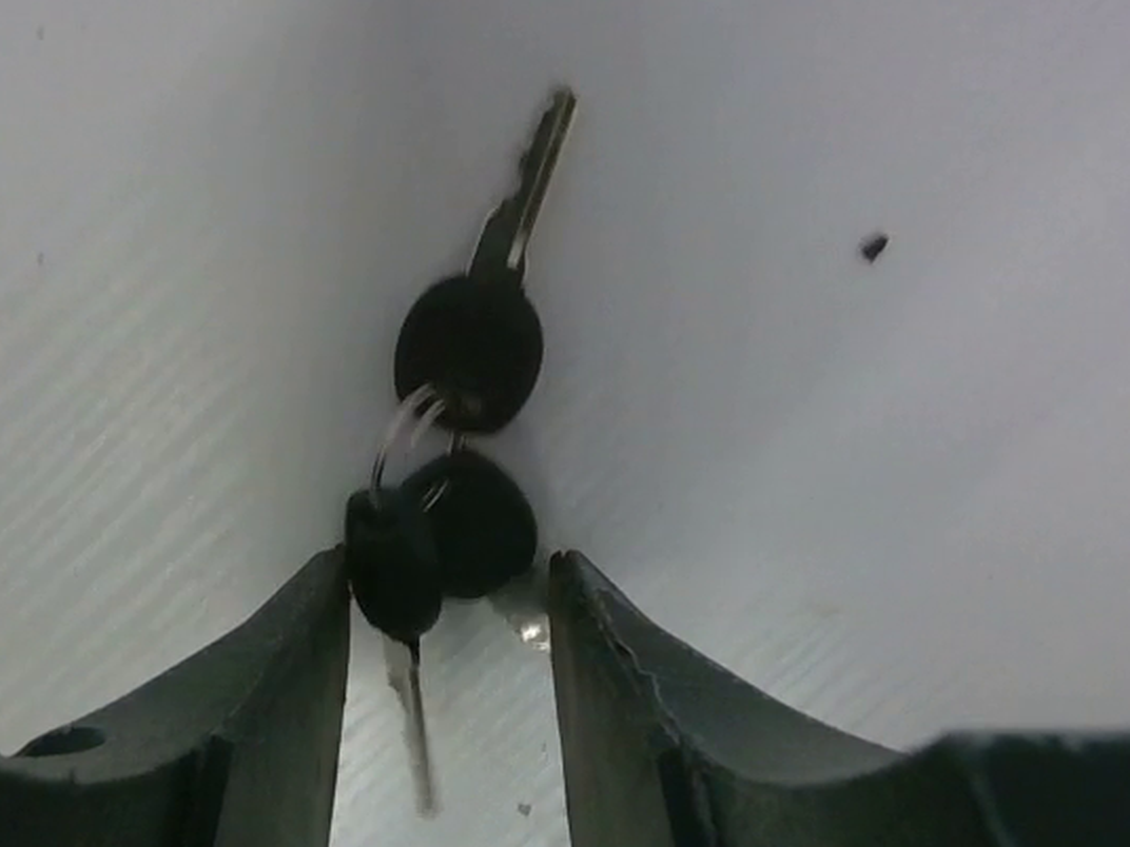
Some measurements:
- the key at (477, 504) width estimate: 1.6 cm
